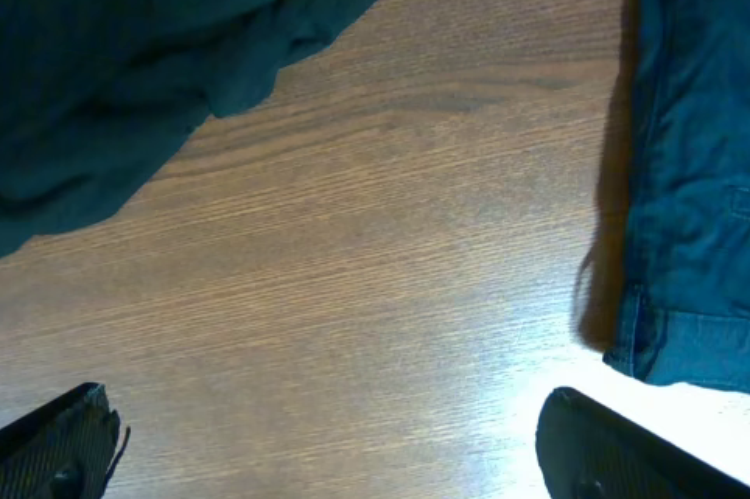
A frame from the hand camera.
Query: Which half of the photo should I crop off to keep the part of the dark fabric @ [106, 44], right or left?
(A) right (B) left
Result: A
Query: To keep a napkin apart from the dark fabric @ [106, 44], which side of the photo, left or right, should it be placed on?
(A) left (B) right
Result: B
